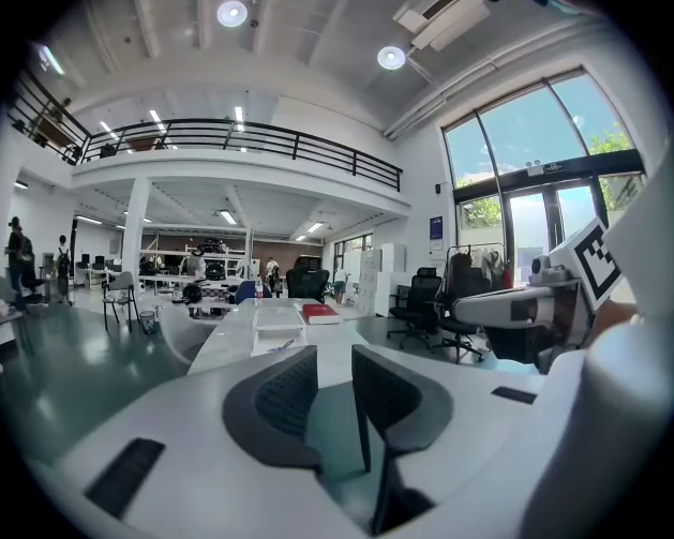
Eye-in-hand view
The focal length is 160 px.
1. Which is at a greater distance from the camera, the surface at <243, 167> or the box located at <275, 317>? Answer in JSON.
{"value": "surface at <243, 167>"}
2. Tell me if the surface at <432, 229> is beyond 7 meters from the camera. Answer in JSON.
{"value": false}
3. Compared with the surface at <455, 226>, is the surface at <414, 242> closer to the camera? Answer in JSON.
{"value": false}
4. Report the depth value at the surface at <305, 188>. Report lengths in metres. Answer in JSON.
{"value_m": 2.57}
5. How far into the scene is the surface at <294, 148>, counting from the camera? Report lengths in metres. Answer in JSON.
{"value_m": 2.60}
